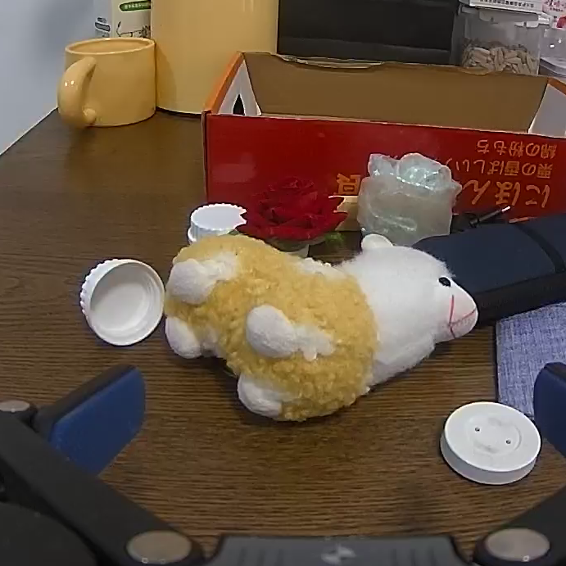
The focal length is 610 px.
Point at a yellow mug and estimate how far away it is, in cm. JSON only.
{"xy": [109, 83], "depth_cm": 55.9}
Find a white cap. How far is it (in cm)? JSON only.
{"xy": [487, 441], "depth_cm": 22.7}
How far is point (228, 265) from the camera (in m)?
0.248
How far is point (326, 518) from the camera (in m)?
0.200
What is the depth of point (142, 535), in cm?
6.1
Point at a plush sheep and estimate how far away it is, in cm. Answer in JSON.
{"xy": [310, 334], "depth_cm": 21.7}
